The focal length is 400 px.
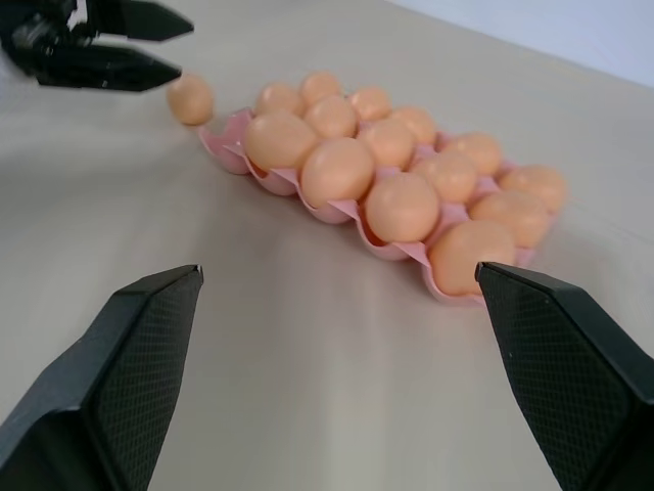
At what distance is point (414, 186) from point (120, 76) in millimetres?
187

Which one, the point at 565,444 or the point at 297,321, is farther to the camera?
the point at 297,321

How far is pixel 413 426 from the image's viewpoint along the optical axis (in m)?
0.182

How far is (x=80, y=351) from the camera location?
0.063m

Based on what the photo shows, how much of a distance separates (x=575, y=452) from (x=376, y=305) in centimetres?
16.8

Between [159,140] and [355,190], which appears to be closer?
[355,190]

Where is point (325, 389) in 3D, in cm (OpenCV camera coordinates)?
(0.2, 6.8, 19.0)

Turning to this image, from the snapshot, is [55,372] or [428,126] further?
[428,126]

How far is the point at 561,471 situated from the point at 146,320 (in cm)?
7.7

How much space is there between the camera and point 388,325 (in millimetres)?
223

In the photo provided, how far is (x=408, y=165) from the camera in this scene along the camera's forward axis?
274 millimetres

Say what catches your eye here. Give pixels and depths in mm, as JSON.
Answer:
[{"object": "loose egg", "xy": [189, 99], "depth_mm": 306}]

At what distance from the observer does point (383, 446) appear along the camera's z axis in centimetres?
17.4

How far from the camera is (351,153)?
0.242m

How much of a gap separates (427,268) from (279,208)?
0.373 ft

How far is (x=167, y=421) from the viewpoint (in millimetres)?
79

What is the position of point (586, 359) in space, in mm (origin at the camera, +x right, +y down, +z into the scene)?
(42, 18, 64)

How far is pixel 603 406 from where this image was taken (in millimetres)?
60
